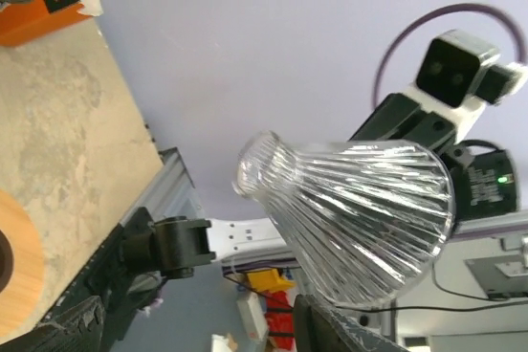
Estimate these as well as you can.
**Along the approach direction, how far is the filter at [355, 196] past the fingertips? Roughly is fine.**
2 inches.

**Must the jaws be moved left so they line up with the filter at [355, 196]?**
No.

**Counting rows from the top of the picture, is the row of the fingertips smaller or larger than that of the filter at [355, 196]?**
Larger.

